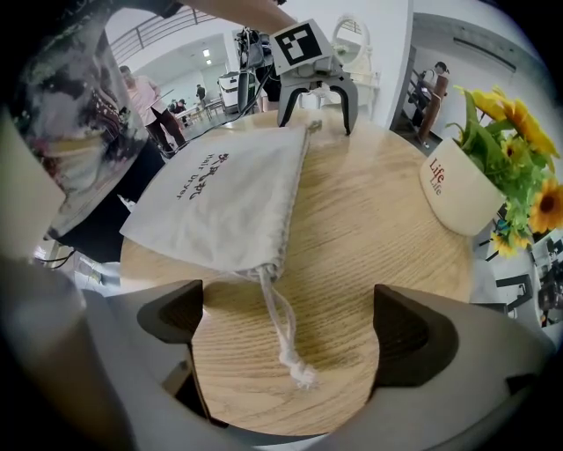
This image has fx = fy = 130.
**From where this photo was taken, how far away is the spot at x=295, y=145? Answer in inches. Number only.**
7.4

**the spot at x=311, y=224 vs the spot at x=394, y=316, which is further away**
spot at x=311, y=224

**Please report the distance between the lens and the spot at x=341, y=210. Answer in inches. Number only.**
5.2

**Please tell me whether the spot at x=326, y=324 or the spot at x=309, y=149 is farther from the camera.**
spot at x=309, y=149

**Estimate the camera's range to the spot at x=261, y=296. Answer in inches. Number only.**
3.7

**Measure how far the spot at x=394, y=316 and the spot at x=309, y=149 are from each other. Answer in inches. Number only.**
9.0

